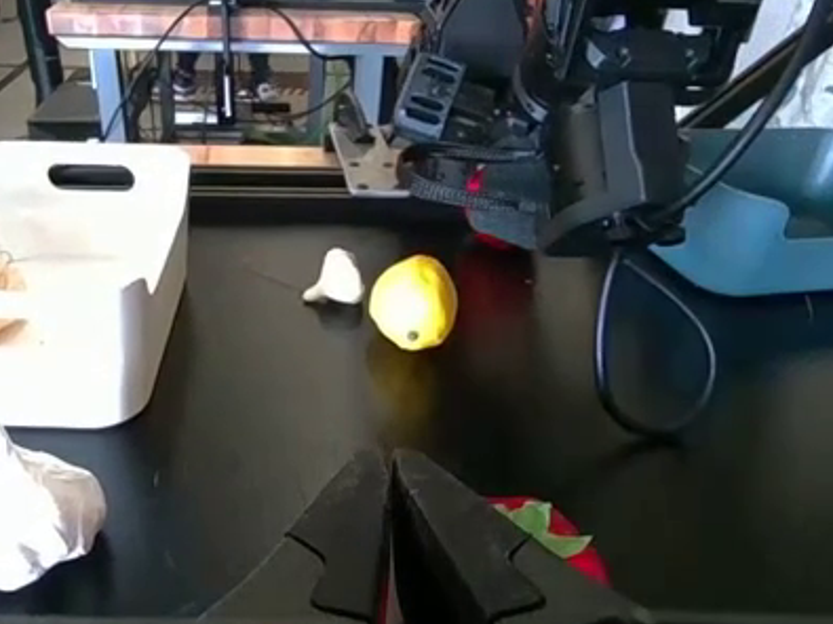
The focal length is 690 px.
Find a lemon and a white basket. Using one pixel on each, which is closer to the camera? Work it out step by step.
Lemon: pixel (414, 298), depth ≈ 39.1 cm
White basket: pixel (95, 241), depth ≈ 47.0 cm
Comparison: 39.1 < 47.0
Closer to the camera: lemon
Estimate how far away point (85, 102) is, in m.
2.073
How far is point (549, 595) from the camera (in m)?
0.062
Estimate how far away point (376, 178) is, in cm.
58.4
